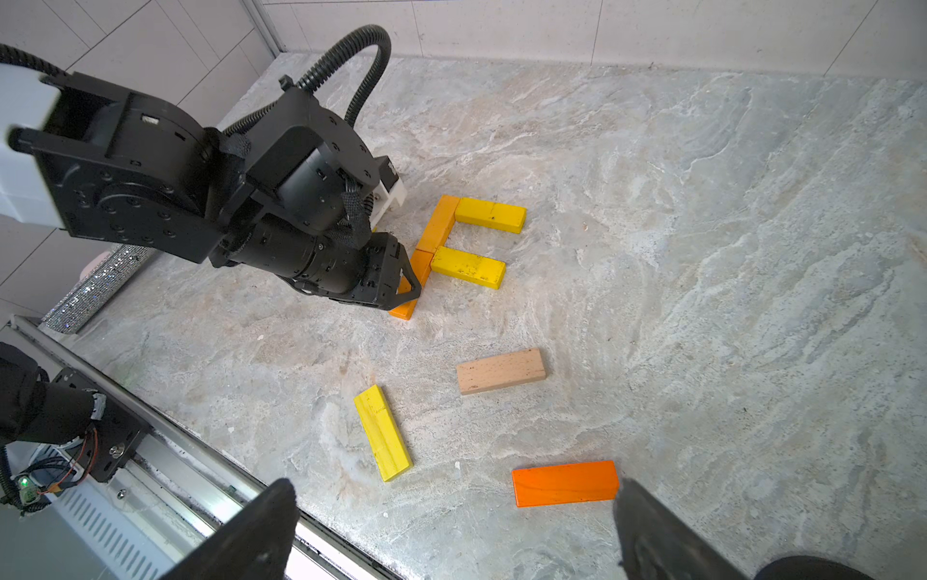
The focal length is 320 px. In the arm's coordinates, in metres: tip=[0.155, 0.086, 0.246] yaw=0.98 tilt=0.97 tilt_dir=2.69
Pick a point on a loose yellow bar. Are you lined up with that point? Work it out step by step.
Loose yellow bar: at (383, 431)
Spot straight below the gripper: (498, 495)
Offset right in the image ≈ -0.114 m
Offset up in the image ≈ 0.052 m
Image right, in the arm's axes = (cos(yaw), sin(yaw)) = (cos(0.98), sin(0.98)) = (0.557, 0.830)
Image up, in the arm's axes = (-sin(yaw), cos(yaw)) = (-0.830, 0.557)
Move = offset right × image right + offset up × image up = -0.114 × (0.557, 0.830) + 0.052 × (-0.830, 0.557) = (-0.107, -0.066) m
Goal = tip + move = (0.155, 0.086) + (-0.107, -0.066) = (0.048, 0.020) m
Length of the move = √((-0.107)² + (-0.066)²) = 0.126 m
Lined up (within 0.02 m)? 0.126 ≥ 0.02, so no
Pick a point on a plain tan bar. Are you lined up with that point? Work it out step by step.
Plain tan bar: at (500, 370)
Spot straight below the gripper: (498, 495)
Offset right in the image ≈ 0.009 m
Offset up in the image ≈ 0.107 m
Image right, in the arm's axes = (cos(yaw), sin(yaw)) = (cos(0.98), sin(0.98)) = (0.557, 0.830)
Image up, in the arm's axes = (-sin(yaw), cos(yaw)) = (-0.830, 0.557)
Move = offset right × image right + offset up × image up = 0.009 × (0.557, 0.830) + 0.107 × (-0.830, 0.557) = (-0.084, 0.067) m
Goal = tip + move = (0.155, 0.086) + (-0.084, 0.067) = (0.071, 0.153) m
Length of the move = √((-0.084)² + 0.067²) = 0.107 m
Lined up (within 0.02 m)? 0.107 ≥ 0.02, so no
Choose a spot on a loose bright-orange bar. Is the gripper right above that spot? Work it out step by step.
Loose bright-orange bar: at (564, 484)
Spot straight below the gripper: (498, 495)
Offset right in the image ≈ 0.059 m
Offset up in the image ≈ 0.008 m
Image right, in the arm's axes = (cos(yaw), sin(yaw)) = (cos(0.98), sin(0.98)) = (0.557, 0.830)
Image up, in the arm's axes = (-sin(yaw), cos(yaw)) = (-0.830, 0.557)
Move = offset right × image right + offset up × image up = 0.059 × (0.557, 0.830) + 0.008 × (-0.830, 0.557) = (0.026, 0.053) m
Goal = tip + move = (0.155, 0.086) + (0.026, 0.053) = (0.181, 0.139) m
Length of the move = √(0.026² + 0.053²) = 0.059 m
Lined up (within 0.02 m)? 0.059 ≥ 0.02, so no
